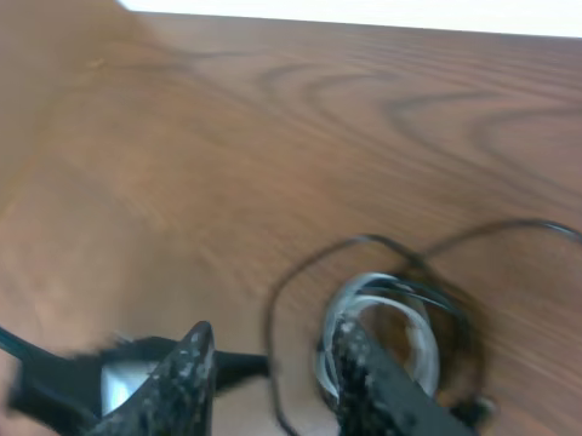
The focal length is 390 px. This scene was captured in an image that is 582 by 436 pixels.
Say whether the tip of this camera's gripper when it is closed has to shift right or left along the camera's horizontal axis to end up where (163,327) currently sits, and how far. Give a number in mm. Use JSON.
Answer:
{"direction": "left", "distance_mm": 147}

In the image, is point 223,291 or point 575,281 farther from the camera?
point 223,291

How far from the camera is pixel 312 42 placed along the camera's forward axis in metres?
0.519

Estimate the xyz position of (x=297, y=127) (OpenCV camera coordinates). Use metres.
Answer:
(0.007, -0.109, 0.475)

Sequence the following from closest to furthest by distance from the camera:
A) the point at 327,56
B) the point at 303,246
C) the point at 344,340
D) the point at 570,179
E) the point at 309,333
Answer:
the point at 344,340
the point at 570,179
the point at 309,333
the point at 303,246
the point at 327,56

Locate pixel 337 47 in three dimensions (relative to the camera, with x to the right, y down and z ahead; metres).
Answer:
(0.058, -0.213, 0.494)

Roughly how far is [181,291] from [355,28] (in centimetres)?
38.8

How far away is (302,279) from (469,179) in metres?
0.178

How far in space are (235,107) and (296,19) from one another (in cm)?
15.1

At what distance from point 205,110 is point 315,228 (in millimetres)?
283

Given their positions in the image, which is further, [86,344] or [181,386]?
[86,344]

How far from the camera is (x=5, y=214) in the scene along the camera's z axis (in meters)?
0.787

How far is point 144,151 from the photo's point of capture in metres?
0.616

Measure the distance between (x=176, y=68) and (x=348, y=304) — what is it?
0.517 meters

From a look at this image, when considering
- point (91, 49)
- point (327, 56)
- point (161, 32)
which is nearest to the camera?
point (327, 56)

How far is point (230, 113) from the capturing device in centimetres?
54.7

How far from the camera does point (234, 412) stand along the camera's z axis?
1.238 feet

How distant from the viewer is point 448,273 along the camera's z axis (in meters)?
0.334

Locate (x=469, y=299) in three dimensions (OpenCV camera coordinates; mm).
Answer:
(140, 64, 319)

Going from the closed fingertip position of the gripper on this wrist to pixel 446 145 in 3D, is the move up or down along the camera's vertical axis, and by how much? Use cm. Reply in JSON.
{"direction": "up", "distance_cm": 10.2}

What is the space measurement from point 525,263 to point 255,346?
0.815ft

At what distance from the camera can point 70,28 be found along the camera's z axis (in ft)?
2.585

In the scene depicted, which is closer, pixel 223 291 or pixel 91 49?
pixel 223 291

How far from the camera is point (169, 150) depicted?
1.921ft

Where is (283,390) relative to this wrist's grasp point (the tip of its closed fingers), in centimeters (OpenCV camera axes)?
(-0.1, 12.5, 26.8)

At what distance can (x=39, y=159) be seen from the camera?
2.633ft

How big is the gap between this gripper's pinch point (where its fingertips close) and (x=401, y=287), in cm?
27.2
